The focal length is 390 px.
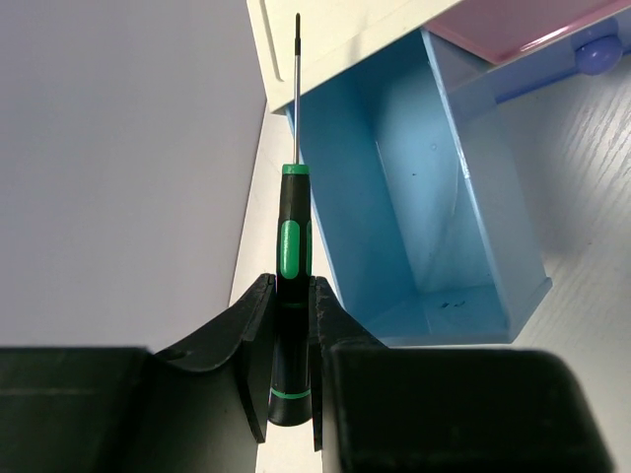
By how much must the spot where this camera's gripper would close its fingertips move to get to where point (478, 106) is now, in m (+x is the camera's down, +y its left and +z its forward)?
(-0.072, -0.076, 0.010)

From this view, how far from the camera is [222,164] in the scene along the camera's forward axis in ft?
1.393

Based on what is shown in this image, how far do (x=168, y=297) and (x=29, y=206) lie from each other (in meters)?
0.181

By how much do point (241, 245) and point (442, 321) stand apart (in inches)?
13.47

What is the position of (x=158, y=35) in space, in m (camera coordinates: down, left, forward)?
(-0.174, 0.128, 0.327)

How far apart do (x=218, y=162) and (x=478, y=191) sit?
33.1 centimetres

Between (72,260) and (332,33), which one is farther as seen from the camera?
(72,260)

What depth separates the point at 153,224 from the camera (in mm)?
400

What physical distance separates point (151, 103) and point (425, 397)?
375 millimetres

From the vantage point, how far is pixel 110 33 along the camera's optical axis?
30.2 centimetres

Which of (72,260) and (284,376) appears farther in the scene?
(72,260)

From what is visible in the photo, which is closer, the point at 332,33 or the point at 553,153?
the point at 332,33

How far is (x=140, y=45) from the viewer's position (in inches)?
12.61

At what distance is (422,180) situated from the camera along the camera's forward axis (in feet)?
0.709

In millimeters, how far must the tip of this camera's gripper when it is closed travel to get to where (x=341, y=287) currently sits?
48

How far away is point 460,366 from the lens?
0.109 ft

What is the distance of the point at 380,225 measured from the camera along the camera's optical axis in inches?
8.68

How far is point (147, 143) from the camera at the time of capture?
0.360 metres

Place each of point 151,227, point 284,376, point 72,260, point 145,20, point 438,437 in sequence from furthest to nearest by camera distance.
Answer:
point 151,227 > point 72,260 > point 145,20 > point 284,376 > point 438,437

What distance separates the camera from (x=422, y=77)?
0.204m

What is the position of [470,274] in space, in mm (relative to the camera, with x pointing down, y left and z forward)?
(18, -86, 205)

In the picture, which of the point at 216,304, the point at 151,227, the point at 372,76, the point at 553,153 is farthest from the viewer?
the point at 216,304

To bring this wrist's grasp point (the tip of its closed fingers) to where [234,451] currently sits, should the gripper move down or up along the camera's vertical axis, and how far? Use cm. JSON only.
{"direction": "down", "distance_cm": 2.3}

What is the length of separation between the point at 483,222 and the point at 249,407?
0.101 m

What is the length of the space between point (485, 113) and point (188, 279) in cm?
38.4

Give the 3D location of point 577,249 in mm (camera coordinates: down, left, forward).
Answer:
(6, -168, 239)

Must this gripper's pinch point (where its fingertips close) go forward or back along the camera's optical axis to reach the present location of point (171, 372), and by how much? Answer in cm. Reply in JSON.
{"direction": "back", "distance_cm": 10.7}
